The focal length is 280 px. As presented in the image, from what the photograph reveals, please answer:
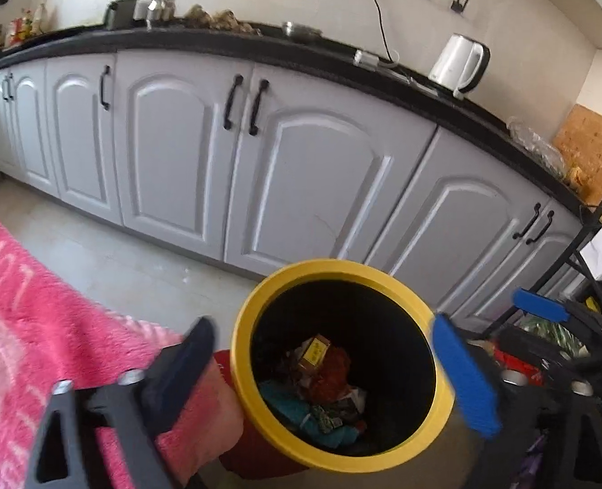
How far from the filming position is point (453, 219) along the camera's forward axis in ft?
2.015

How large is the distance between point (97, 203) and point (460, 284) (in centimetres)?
126.7

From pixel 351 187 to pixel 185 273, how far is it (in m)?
0.631

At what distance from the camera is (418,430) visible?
233mm

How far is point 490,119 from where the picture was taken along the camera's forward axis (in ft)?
2.678

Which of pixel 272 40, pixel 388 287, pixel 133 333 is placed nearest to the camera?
pixel 133 333

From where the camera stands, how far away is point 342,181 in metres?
0.613

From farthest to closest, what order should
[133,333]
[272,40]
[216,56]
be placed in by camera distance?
[216,56] > [272,40] > [133,333]

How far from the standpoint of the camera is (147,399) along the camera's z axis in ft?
0.211

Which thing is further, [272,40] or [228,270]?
[228,270]

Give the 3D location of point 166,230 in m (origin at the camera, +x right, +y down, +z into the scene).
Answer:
(-0.432, -0.045, 0.818)

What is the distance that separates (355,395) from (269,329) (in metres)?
0.197

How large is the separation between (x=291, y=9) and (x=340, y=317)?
3.474ft

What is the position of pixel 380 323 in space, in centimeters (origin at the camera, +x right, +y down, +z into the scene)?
(12.1, 12.1, 39.9)

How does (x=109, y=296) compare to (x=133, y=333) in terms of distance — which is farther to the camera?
(x=109, y=296)

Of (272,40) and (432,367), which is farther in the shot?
(272,40)

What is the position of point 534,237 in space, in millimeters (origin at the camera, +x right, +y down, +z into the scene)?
(659, -23, 580)

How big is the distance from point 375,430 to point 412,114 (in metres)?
0.576

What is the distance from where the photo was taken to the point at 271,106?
20.74 inches

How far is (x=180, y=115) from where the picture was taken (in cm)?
56.2

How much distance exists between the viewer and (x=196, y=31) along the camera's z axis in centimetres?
42.1

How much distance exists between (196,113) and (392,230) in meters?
0.554

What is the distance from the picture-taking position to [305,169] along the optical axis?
2.001ft
